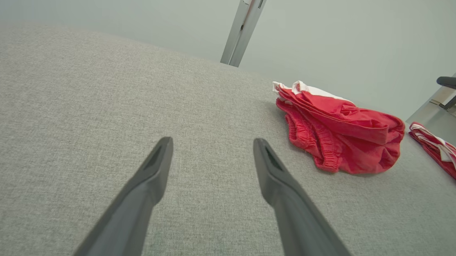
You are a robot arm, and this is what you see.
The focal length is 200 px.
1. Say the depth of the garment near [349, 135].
About 23.7 cm.
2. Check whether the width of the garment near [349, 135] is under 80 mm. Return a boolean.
False
